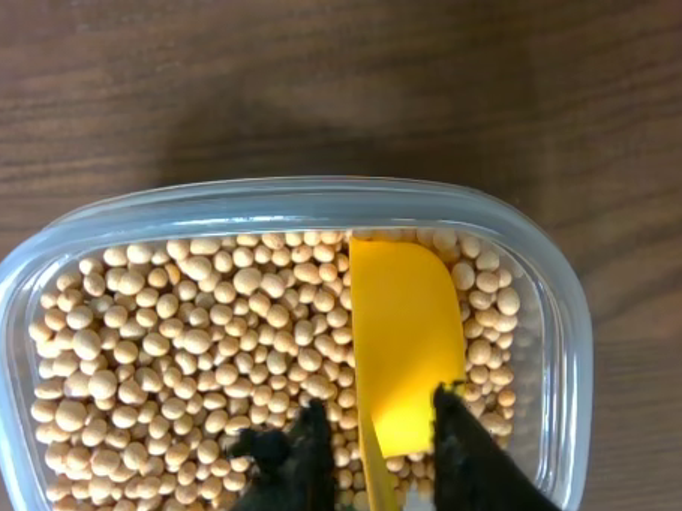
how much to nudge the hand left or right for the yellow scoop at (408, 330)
Right 11 mm.
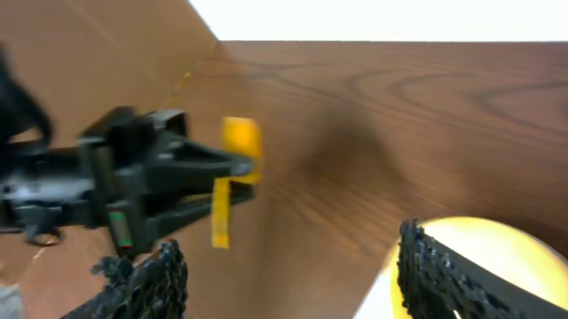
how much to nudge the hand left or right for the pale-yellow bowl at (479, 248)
Right 154 mm.
